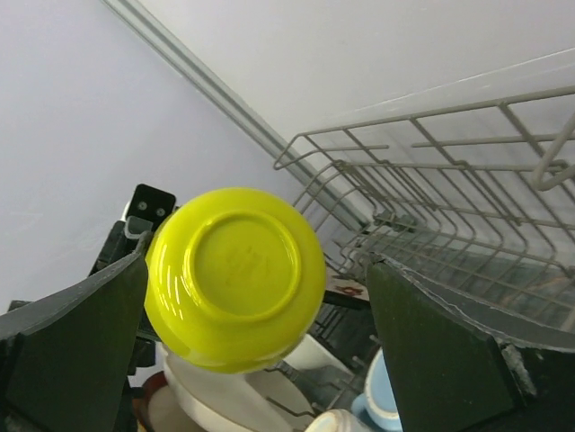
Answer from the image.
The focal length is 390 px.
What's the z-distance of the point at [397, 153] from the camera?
18.0 inches.
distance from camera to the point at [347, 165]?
23.0 inches.
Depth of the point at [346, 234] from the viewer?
28.4 inches.
